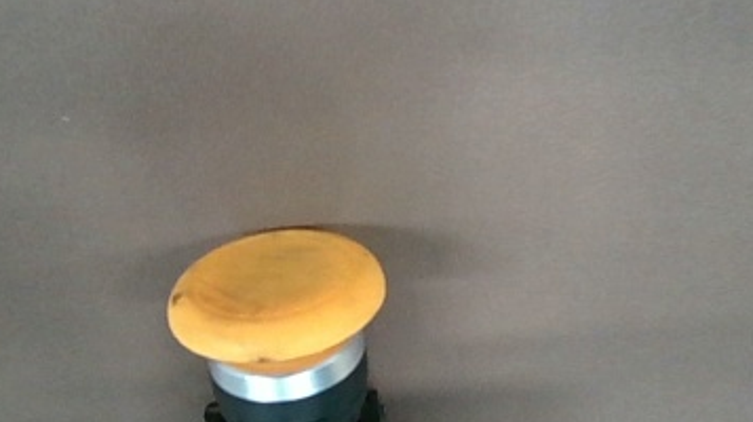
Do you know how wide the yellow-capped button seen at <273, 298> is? ~3.7 centimeters
